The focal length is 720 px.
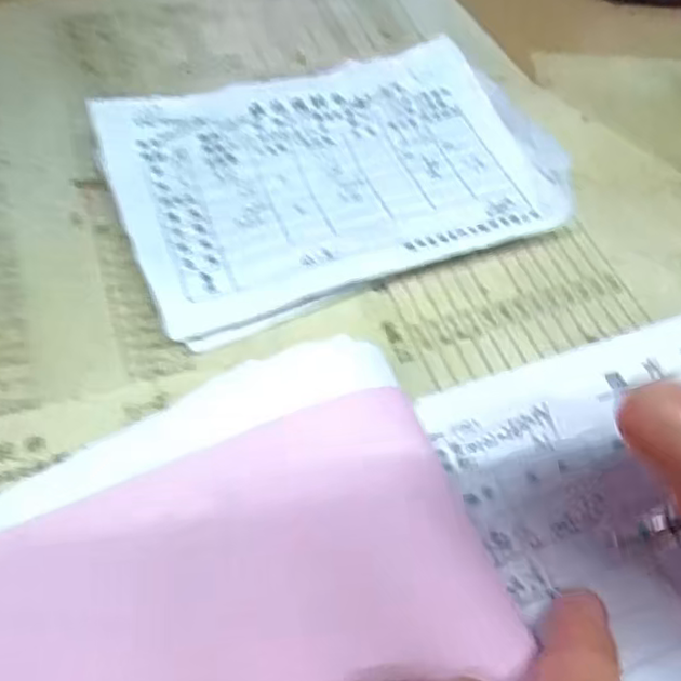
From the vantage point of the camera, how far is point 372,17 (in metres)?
0.33

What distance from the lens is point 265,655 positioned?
0.527 ft

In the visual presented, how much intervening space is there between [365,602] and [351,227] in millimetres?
128

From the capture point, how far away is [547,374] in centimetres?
23.2

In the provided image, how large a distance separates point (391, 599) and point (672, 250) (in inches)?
6.93

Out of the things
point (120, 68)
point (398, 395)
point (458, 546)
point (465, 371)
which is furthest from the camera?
point (120, 68)

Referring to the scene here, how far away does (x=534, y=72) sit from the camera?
32.1 cm

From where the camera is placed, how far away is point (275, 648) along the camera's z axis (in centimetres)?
16.1

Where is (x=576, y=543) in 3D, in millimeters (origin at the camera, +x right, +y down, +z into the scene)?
(65, 55, 198)

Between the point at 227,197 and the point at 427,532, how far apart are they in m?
0.14

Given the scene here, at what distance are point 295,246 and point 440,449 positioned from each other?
0.08m

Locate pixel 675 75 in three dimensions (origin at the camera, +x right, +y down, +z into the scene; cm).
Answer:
(15.4, -12.2, 33.3)

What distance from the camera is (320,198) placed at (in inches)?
10.08

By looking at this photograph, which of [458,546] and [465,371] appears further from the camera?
[465,371]

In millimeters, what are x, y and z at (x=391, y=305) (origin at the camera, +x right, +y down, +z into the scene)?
(17, -12, 242)

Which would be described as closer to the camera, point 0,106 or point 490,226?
point 490,226

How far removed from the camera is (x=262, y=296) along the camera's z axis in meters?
0.23

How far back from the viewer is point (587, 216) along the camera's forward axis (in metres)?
0.27

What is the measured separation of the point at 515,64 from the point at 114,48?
0.17 m

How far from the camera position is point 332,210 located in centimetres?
25.3

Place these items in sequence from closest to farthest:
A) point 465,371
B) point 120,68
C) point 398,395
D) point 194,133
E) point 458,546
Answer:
point 458,546, point 398,395, point 465,371, point 194,133, point 120,68
